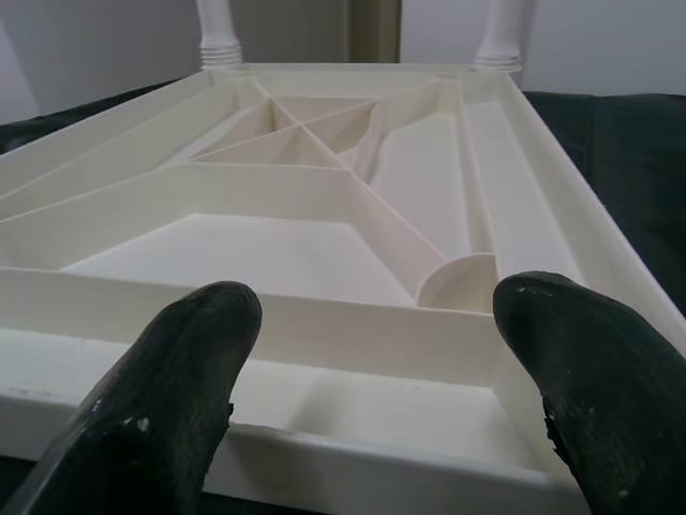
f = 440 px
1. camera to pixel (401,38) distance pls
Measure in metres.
The camera is 0.51 m from pixel (401,38).
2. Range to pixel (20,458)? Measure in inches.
4 in from the camera.
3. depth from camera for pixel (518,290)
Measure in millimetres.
Around 90 mm.
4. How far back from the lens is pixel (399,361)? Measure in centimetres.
Roughly 14 cm.
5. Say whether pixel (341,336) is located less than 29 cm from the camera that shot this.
Yep.
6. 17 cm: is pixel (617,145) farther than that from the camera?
Yep.
